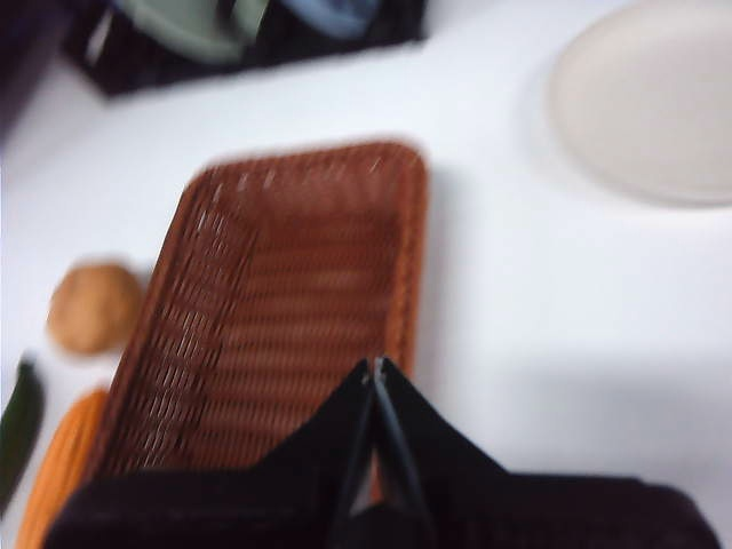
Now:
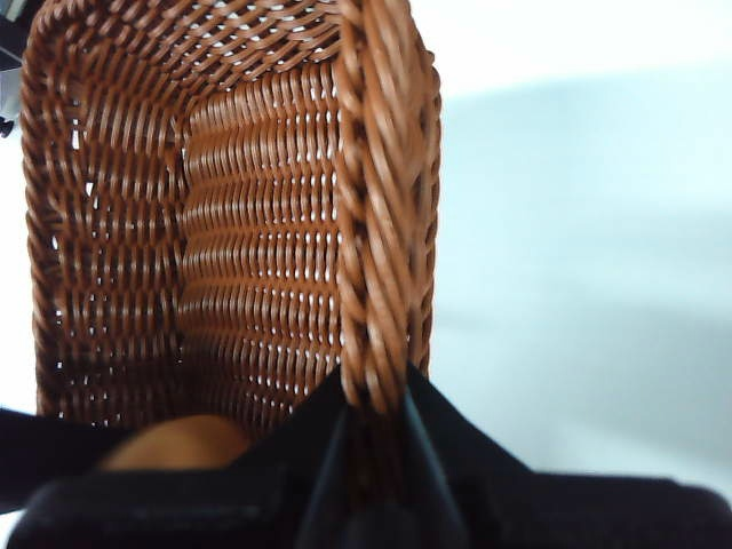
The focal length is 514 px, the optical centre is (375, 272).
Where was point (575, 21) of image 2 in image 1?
[329, 104]
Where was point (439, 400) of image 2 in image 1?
on the gripper
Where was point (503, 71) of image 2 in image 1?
[284, 136]
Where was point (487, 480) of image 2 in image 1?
on the gripper
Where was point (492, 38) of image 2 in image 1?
[276, 116]
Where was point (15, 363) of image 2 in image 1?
out of view
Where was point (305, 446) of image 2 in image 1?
on the gripper
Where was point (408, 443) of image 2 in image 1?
on the gripper
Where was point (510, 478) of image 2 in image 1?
on the gripper
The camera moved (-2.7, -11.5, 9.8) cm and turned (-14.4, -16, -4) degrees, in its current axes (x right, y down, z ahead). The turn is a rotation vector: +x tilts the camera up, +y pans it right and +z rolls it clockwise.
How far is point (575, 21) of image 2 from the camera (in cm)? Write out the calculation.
Match in image 1: (329, 104)
Lens distortion: small
With the camera's turn undone = (329, 104) rotated by (14.4, 16, 4) degrees = (497, -59)
Disparity in y = -59 − 21 = -80 px
Pixels from centre = -59 − 272 = -331 px
Depth = (focal length × move down − pixels from centre × move ahead) / disparity = (514 × (-11.5) − (-331) × 9.8) / (-80) = (-5911 − (-3243.8)) / (-80) = -2667.2 / (-80) = 33.3 cm
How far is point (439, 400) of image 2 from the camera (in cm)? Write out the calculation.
Match in image 1: it moves with the camera, so can't triangulate
Estimated depth ≈ 10.5 cm
